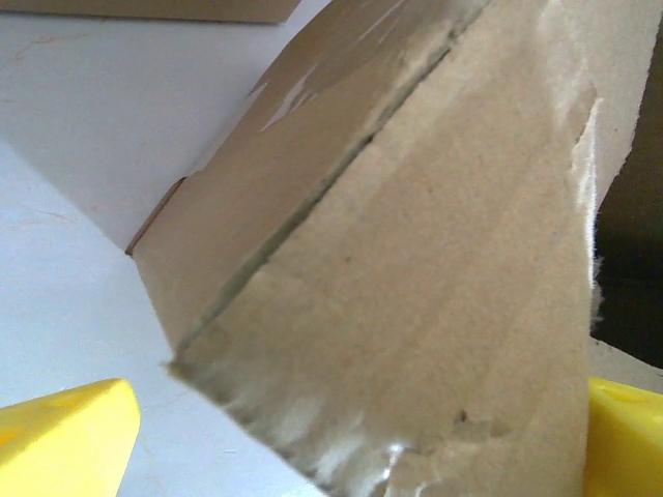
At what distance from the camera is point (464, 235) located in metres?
0.06

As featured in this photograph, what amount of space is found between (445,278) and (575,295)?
0.089 ft

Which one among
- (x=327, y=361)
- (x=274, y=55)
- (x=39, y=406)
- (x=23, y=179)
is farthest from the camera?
(x=274, y=55)

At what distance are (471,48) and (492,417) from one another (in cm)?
5.7

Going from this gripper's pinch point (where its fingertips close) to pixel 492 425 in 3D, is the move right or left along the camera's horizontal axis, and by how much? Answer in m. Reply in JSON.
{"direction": "right", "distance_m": 0.023}

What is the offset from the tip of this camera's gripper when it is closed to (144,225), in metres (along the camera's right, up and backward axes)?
(-0.084, 0.045, -0.085)

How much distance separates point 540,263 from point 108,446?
0.299 feet

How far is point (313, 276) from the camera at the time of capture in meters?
0.05

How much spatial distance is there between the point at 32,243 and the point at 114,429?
107 millimetres

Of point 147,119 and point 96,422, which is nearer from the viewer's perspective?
point 96,422

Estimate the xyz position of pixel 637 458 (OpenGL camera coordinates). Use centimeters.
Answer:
(5.0, -3.4, -6.6)

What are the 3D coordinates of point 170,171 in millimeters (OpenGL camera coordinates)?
(-75, 36, -189)

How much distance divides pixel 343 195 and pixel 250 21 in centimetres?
20.3

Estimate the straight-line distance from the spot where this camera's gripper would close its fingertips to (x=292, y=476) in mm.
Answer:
138

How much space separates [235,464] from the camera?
0.19 m

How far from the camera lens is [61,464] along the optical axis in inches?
2.78

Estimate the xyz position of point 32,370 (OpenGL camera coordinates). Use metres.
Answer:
(-0.112, -0.046, -0.151)

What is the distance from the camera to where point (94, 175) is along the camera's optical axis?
17.1 centimetres

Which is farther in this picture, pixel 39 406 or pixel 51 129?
pixel 51 129

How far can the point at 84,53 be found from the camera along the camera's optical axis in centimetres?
17.5

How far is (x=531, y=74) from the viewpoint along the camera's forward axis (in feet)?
0.21

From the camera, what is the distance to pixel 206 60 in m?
0.21

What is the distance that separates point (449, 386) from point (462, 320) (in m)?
0.01

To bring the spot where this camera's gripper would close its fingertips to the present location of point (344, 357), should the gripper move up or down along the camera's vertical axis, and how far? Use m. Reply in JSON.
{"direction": "up", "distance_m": 0.020}

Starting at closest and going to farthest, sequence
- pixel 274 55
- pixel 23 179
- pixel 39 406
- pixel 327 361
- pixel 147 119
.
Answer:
pixel 327 361 → pixel 39 406 → pixel 23 179 → pixel 147 119 → pixel 274 55

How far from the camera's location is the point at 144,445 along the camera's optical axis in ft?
0.55

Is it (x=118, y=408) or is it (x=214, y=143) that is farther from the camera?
(x=214, y=143)
